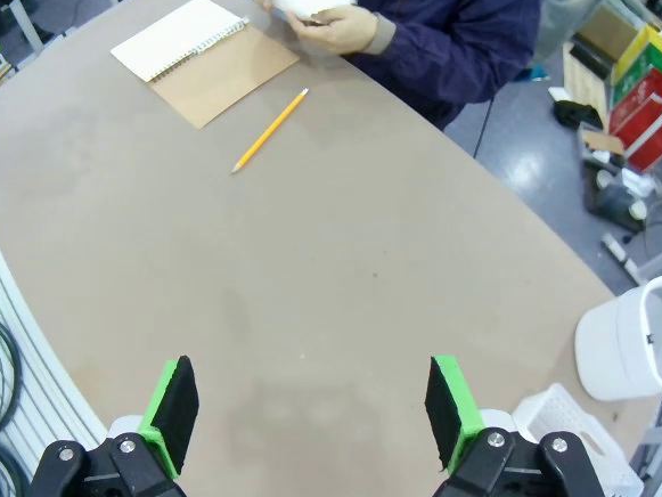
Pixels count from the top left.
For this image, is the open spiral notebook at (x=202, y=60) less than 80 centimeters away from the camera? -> yep
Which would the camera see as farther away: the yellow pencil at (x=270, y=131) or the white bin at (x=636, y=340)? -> the yellow pencil
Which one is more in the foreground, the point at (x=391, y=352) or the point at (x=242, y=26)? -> the point at (x=391, y=352)
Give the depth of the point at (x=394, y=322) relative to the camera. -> 47.4 centimeters
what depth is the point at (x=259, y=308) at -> 46.8 centimeters
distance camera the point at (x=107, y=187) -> 51.0 centimeters
